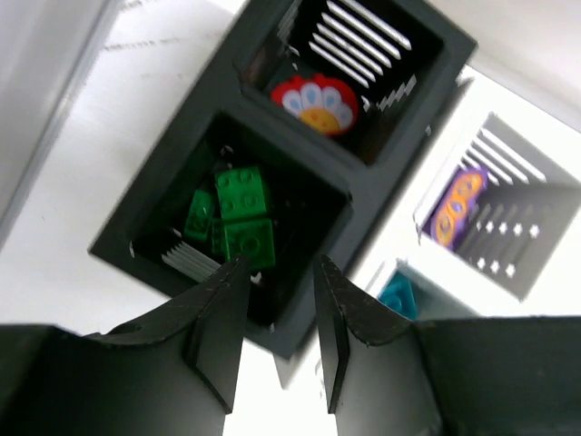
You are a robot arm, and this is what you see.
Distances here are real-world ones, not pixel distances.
[request] So how far is pixel (44,242) from pixel (173,333)?
[reply] around 26.5 cm
[request] I'd like to know which is nearer the camera: pixel (349,299) or pixel (173,333).
[reply] pixel (173,333)
[request] Seen from the camera, which is farther off, pixel (44,242) or pixel (207,135)?
[reply] pixel (44,242)
